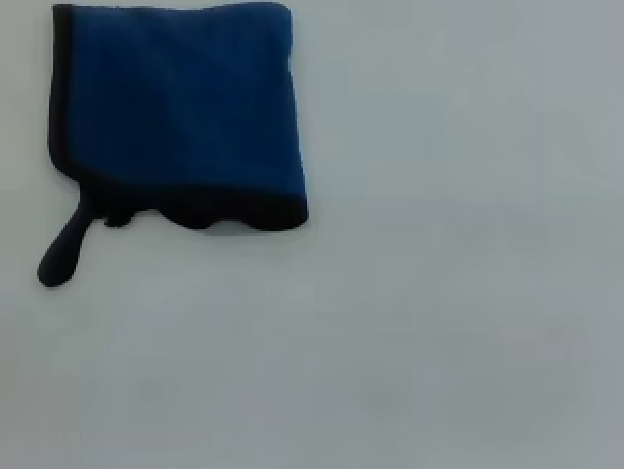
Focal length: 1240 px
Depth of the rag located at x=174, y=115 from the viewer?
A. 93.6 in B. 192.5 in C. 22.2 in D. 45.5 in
C

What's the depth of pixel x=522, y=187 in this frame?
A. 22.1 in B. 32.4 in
A

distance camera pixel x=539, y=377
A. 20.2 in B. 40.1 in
A

